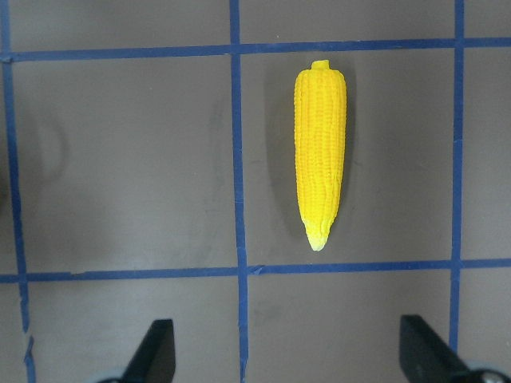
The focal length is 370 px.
Based on the wrist camera, what up or down move of the end effector aligns it with the corn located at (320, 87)?
1. 137 millimeters up
2. 137 millimeters down
1
How far forward must the end effector still travel before its fingertips come level with the corn?
1. 43 millimeters
2. 94 millimeters
3. 207 millimeters
3
Lateral offset direction of the corn relative to the TCP: left or right?
1. left
2. right
2
